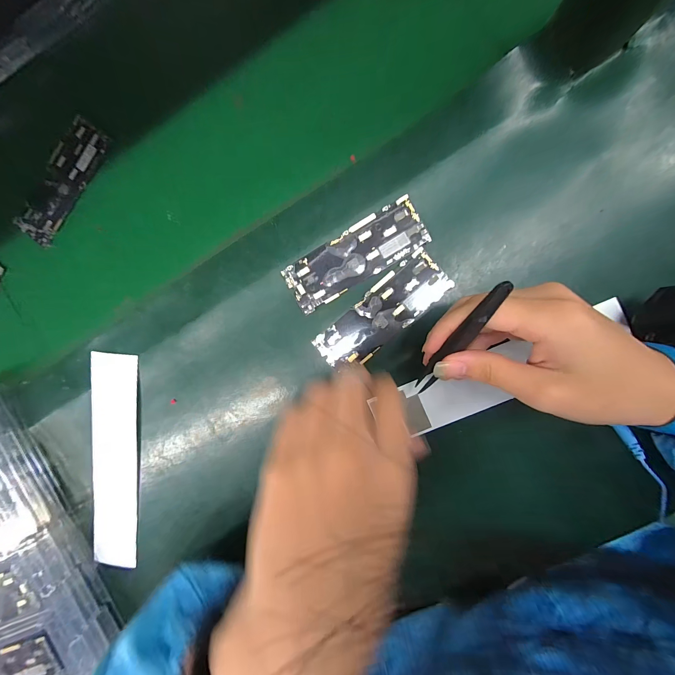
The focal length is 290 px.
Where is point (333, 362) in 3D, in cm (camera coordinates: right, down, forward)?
(-0.4, 2.2, 25.8)

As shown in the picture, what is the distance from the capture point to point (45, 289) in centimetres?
29.6

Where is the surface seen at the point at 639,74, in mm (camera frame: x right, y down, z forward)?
(229, -200, 221)

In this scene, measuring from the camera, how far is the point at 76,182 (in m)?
0.276

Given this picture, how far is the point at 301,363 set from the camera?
0.854ft

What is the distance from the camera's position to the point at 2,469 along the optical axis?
266mm

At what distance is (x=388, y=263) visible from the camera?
24.9cm

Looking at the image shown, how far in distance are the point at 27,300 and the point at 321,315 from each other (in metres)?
0.304

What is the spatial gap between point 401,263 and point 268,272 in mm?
116

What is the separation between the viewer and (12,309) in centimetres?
29.6

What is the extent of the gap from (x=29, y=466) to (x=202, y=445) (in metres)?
0.171

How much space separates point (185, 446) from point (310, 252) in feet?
0.720

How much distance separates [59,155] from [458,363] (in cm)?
40.1

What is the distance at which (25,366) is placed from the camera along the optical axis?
302mm

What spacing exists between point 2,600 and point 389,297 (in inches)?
18.31

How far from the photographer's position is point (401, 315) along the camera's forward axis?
0.251 metres

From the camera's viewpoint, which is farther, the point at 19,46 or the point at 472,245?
the point at 19,46

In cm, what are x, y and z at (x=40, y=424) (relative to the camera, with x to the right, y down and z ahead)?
(-30.6, 9.0, 30.0)

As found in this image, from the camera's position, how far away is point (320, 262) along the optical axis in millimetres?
252

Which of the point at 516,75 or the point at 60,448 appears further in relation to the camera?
the point at 60,448

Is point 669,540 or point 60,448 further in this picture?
point 60,448
